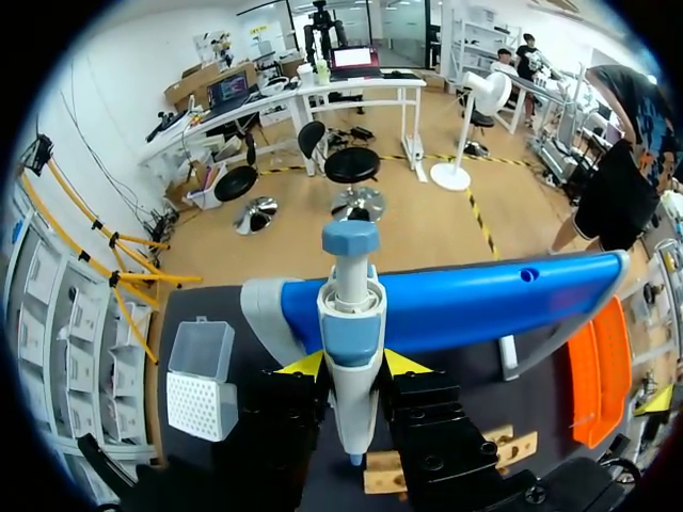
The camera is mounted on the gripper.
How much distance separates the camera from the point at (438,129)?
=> 77.5 inches
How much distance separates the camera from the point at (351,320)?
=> 2.8 inches
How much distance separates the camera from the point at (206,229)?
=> 63.4 inches
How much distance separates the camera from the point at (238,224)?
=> 62.3 inches
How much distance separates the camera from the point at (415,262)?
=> 50.2 inches
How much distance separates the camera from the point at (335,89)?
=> 41.3 inches
